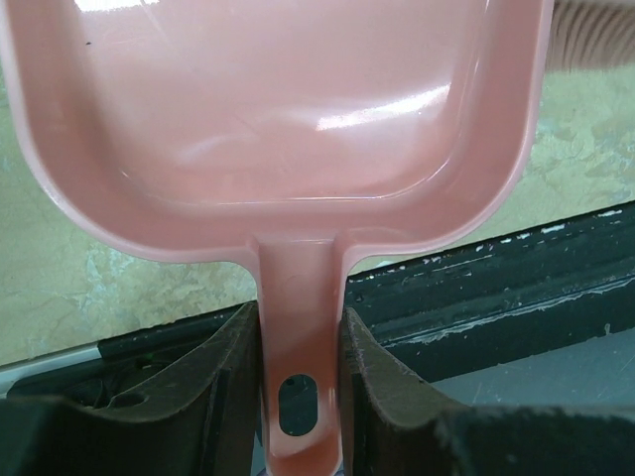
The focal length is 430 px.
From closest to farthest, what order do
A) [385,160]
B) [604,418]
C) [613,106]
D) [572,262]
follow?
[604,418] → [385,160] → [613,106] → [572,262]

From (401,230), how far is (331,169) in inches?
1.48

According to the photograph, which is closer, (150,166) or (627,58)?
(150,166)

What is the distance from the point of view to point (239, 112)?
0.15 m

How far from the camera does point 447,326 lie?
0.33 m

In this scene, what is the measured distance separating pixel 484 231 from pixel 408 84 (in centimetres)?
18.4

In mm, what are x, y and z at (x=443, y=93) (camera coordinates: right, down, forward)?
(45, -52, 152)

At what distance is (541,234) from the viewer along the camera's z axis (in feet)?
1.02

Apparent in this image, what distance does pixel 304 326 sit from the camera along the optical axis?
129 millimetres

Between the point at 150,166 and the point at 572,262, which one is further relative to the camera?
the point at 572,262

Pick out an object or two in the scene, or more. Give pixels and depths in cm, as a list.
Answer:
- pink dustpan (273, 129): 14.9 cm

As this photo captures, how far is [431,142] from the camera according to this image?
15.5 centimetres

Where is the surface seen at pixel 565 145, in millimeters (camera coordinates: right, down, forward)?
(170, -64, 289)

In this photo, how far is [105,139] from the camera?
13.5cm

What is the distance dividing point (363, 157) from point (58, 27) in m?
0.10

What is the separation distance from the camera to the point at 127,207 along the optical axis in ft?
0.43

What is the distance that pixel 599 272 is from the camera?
0.33 meters

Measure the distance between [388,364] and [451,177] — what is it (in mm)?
81
